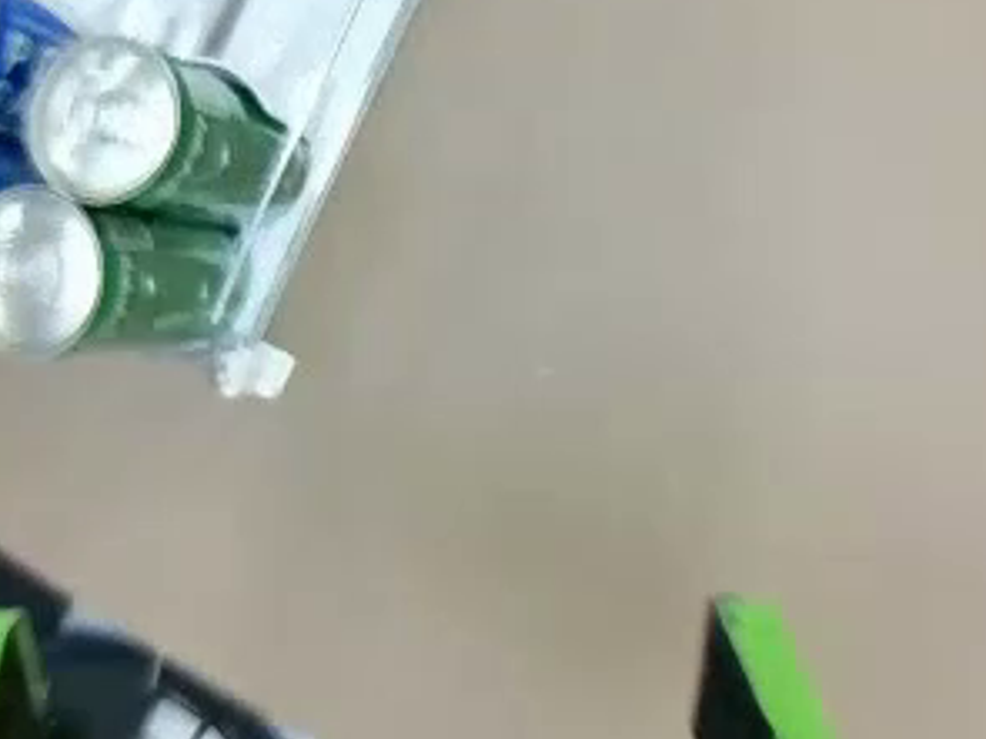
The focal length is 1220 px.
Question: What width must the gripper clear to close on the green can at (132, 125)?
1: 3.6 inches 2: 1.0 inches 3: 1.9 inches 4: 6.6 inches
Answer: 3

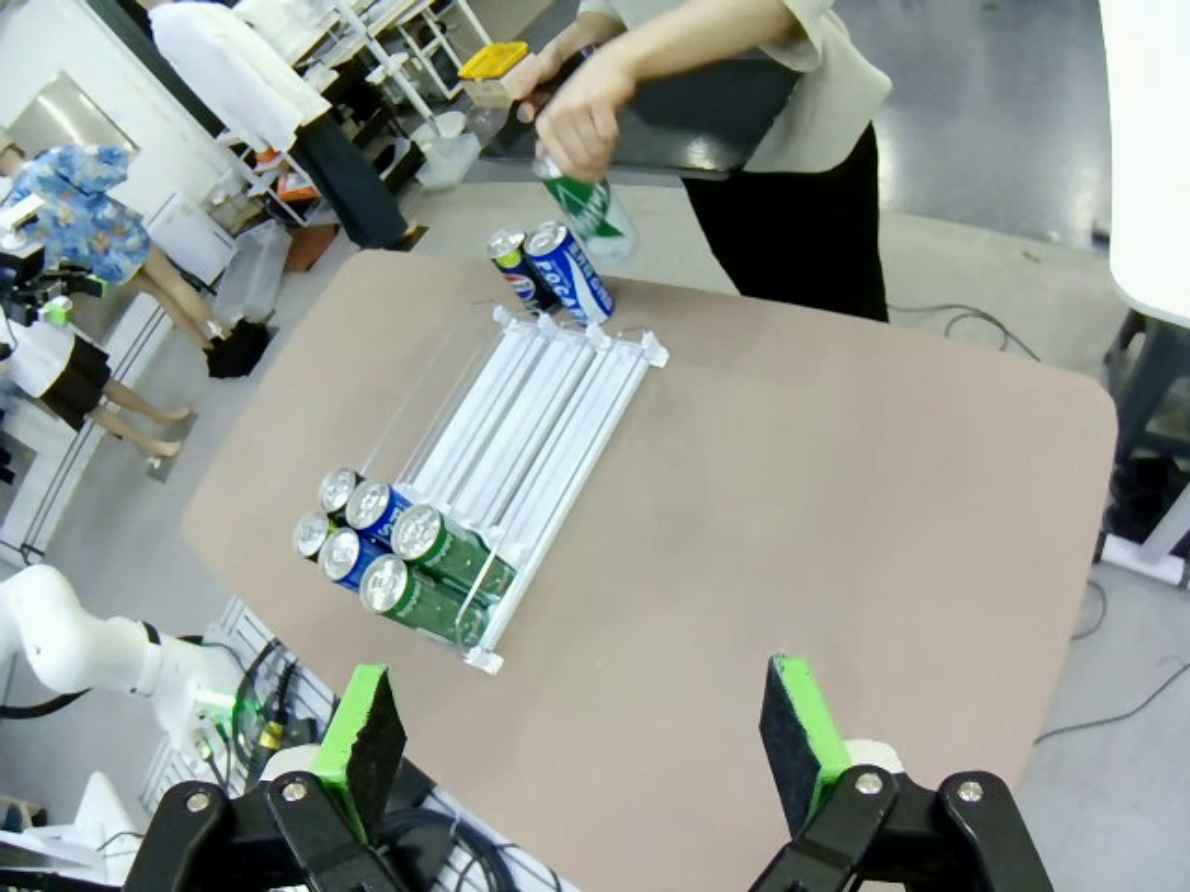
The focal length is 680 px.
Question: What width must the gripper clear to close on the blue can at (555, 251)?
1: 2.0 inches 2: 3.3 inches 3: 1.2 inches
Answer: 1

